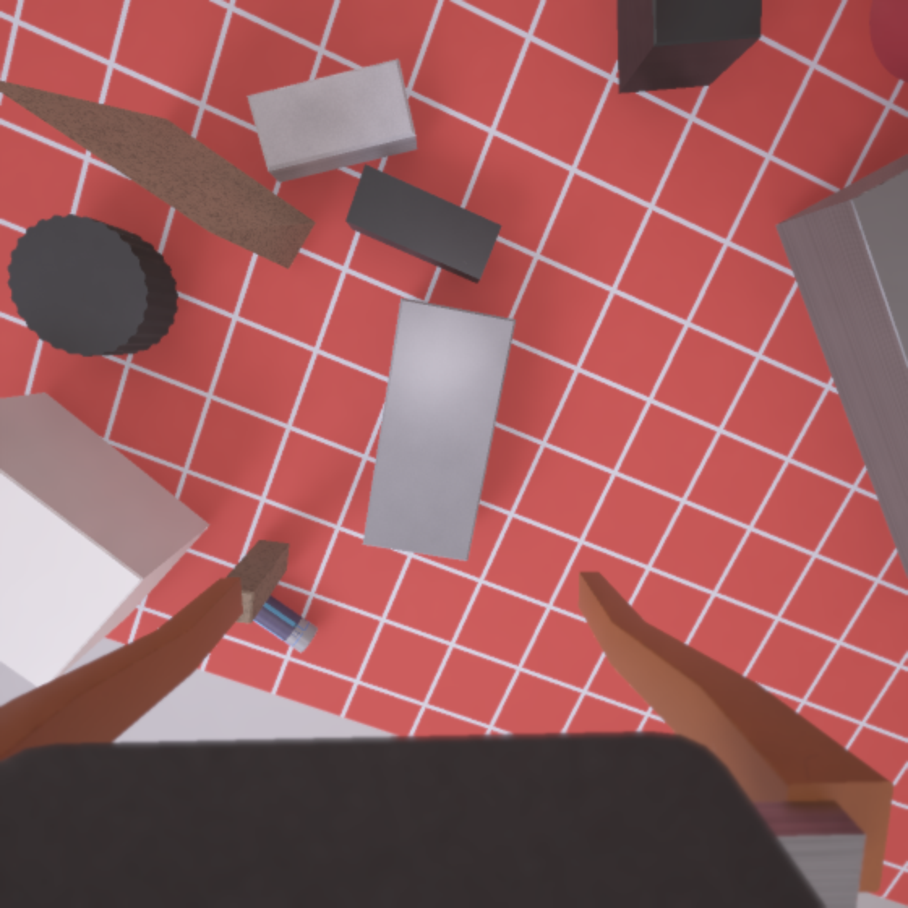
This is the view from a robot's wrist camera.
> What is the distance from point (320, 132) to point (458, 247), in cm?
7 cm
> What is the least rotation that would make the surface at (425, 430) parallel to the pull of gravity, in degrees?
90°
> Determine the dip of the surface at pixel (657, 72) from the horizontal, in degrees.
90°
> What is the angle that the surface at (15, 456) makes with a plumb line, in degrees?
0°
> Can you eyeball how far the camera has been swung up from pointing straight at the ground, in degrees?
12°
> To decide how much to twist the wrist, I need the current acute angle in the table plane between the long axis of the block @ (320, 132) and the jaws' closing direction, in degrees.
12°
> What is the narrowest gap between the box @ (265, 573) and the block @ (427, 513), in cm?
4 cm
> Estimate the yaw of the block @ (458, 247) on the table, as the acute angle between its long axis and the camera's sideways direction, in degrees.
22°
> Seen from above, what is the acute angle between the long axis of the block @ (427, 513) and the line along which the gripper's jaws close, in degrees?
79°
